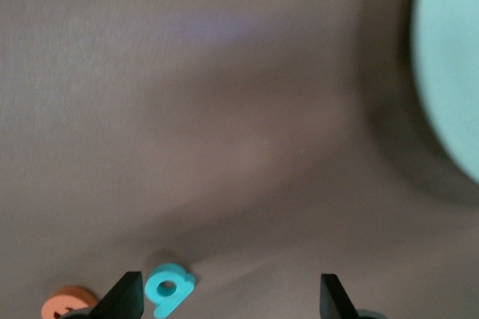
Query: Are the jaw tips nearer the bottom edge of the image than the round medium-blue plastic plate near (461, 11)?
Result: yes
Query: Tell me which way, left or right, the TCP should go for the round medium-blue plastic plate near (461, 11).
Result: right
